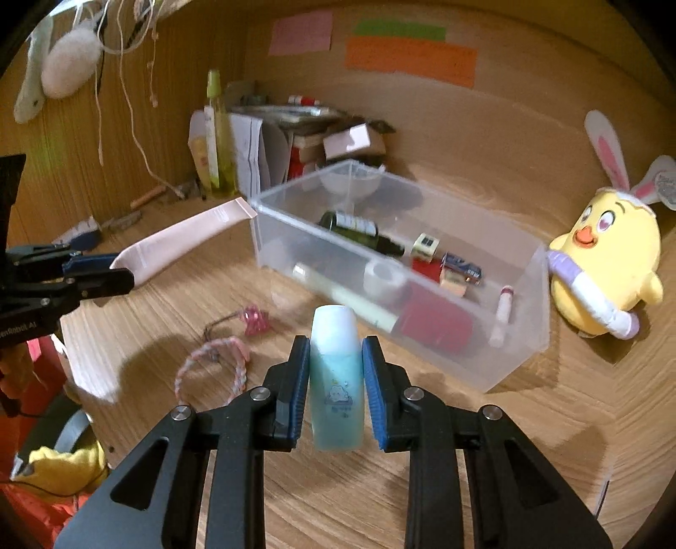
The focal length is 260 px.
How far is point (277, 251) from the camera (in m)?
0.238
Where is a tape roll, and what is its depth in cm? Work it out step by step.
Position in the image: (385, 281)
Edge pixels: (363, 275), (404, 290)
Size in the image = √((404 - 363)² + (290 - 275)²) = 44 px
Actual size ≈ 3.1 cm
Depth = focal length · actual size / size in the image = 260 · 3.1 / 44 = 18.3 cm
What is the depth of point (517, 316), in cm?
20.3
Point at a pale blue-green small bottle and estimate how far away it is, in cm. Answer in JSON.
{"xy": [336, 366], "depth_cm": 10.8}
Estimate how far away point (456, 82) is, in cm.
25.6
